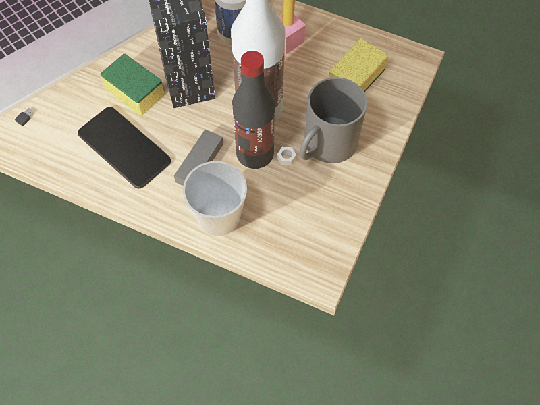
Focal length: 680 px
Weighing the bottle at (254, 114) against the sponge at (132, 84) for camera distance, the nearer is the bottle.
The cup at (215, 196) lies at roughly 1.0 meters from the camera.
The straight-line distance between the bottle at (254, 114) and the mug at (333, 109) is 0.2 meters.
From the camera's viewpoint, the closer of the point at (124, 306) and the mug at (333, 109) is the mug at (333, 109).
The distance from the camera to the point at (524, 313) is 1.6 meters.
